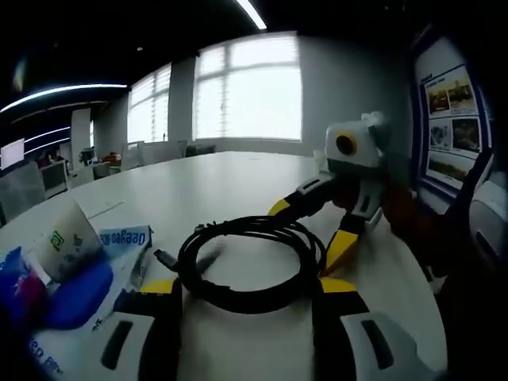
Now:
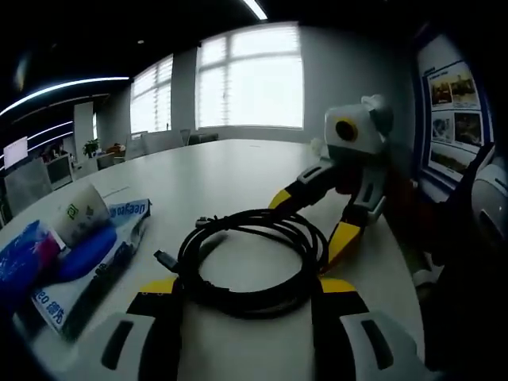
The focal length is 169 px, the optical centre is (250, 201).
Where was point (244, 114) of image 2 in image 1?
[241, 126]
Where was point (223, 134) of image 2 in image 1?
[220, 146]
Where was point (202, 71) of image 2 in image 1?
[200, 80]
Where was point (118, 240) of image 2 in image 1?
[115, 282]
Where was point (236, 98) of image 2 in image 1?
[234, 109]
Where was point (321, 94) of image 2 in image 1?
[320, 105]
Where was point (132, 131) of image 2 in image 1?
[129, 140]
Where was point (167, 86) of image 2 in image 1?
[165, 95]
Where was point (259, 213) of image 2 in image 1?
moved
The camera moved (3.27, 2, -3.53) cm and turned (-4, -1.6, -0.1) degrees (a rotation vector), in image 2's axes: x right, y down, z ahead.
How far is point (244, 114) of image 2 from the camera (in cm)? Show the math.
In image 1: (241, 126)
Lens distortion: too large to triangulate
Depth ≈ 215.8 cm
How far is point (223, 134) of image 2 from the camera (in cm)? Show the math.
In image 1: (220, 146)
Lens distortion: too large to triangulate
Depth ≈ 238.0 cm
